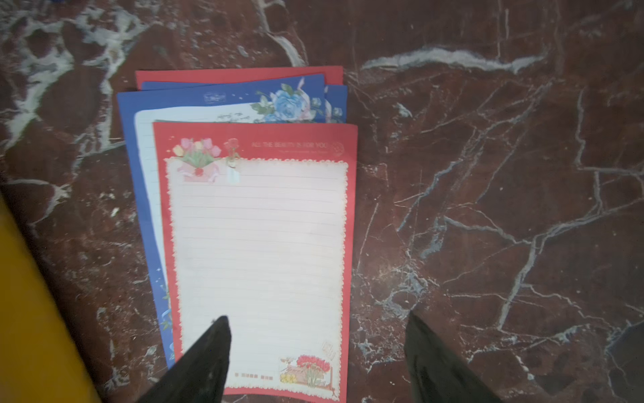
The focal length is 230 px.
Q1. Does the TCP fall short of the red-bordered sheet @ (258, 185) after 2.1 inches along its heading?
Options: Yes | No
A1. Yes

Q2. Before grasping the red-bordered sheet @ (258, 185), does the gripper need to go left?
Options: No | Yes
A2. Yes

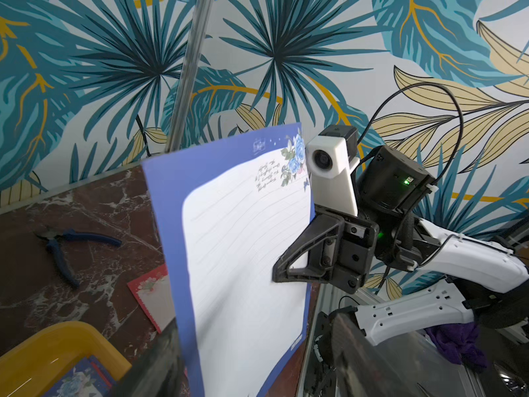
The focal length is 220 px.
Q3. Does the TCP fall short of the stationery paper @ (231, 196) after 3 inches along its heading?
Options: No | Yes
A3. No

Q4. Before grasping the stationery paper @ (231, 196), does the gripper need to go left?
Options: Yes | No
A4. Yes

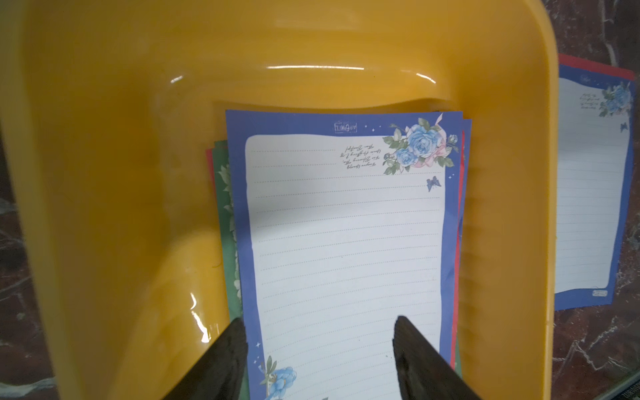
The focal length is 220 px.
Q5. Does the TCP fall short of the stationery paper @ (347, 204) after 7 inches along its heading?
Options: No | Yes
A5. No

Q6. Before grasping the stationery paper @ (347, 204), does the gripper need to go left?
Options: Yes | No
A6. No

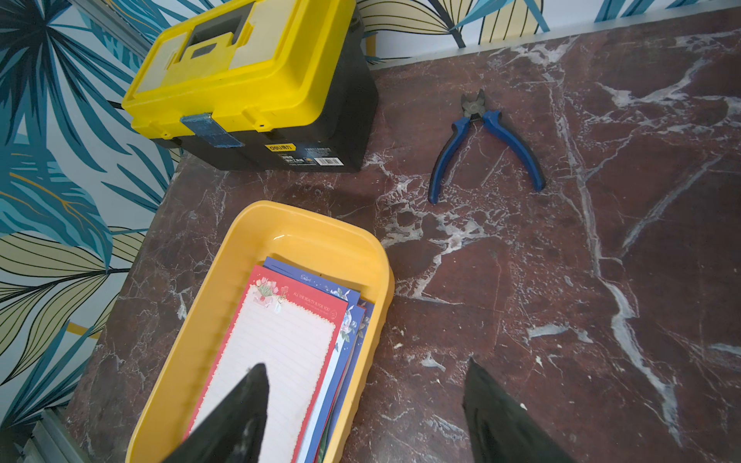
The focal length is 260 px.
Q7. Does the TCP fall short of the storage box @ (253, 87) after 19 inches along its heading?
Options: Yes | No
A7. No

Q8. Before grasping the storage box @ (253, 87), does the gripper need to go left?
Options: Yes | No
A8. Yes

